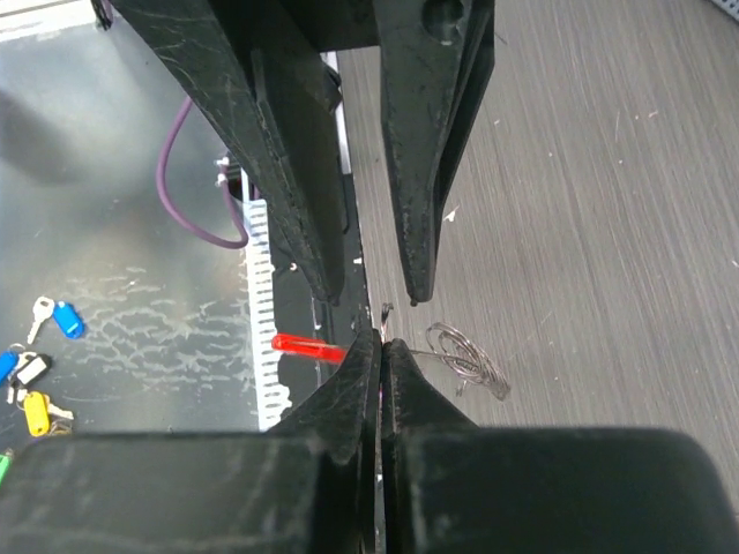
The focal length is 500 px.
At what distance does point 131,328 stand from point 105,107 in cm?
28.8

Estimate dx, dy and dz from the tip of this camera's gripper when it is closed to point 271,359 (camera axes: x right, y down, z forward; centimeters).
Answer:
(-10.5, 6.6, 37.6)

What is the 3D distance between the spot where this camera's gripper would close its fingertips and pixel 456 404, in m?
0.365

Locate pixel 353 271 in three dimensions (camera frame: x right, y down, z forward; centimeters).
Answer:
(-1.6, -0.5, 53.7)

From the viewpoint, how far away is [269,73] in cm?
11.5

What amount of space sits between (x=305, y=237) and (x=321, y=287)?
18 millimetres

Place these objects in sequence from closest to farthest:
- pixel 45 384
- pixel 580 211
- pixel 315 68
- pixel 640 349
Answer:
pixel 315 68
pixel 640 349
pixel 580 211
pixel 45 384

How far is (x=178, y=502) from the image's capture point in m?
0.032

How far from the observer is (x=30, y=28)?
68.8 cm

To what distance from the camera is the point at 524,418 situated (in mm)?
474

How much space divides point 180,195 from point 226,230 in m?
0.075

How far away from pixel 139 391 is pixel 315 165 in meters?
0.485

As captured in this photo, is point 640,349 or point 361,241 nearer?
point 640,349

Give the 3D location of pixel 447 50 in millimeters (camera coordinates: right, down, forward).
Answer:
(16, -45, 99)

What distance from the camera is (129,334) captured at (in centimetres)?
55.8

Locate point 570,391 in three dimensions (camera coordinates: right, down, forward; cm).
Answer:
(19.5, 11.1, 47.3)

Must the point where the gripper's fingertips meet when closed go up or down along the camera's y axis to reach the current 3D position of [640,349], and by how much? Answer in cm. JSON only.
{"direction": "down", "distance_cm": 5.0}

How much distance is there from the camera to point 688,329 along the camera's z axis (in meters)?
0.468

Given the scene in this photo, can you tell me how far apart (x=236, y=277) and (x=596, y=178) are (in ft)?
1.318

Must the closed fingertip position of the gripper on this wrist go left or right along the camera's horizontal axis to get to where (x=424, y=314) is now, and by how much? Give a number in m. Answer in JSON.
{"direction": "right", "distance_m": 0.053}

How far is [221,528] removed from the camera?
3.1 centimetres

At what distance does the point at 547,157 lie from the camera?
532mm

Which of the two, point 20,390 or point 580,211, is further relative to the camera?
point 20,390

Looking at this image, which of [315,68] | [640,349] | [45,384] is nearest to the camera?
[315,68]

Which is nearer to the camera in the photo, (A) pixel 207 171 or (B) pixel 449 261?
(B) pixel 449 261

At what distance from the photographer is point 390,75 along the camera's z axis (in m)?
0.104

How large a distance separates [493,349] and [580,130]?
0.257m
